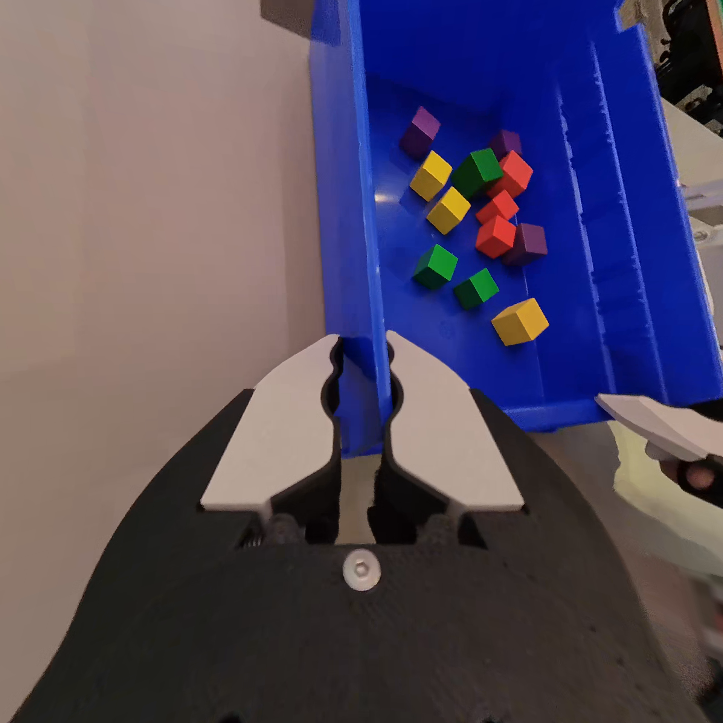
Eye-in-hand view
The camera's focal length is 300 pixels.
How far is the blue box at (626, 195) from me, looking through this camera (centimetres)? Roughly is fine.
21 cm.
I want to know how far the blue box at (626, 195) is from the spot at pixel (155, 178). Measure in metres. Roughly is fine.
0.30 m.
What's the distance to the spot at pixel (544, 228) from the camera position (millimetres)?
252 mm.
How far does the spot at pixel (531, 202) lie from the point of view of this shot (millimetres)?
261 mm.
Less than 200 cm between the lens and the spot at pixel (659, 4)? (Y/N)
N.
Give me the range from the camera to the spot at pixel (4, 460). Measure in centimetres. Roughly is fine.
13 cm.
